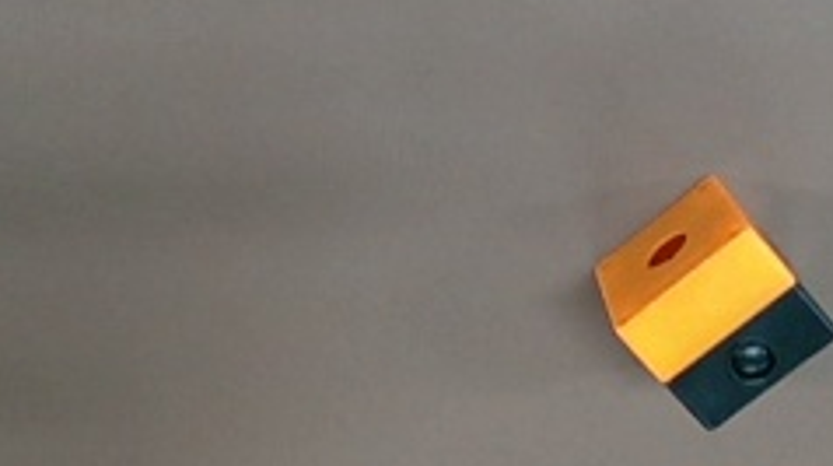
Quick check: the block at (715, 313) wider than 32 millimetres? Write 1 for yes and 0 for no.
1
Tell me the distance from the viewpoint to the block at (715, 313).
Around 562 millimetres.
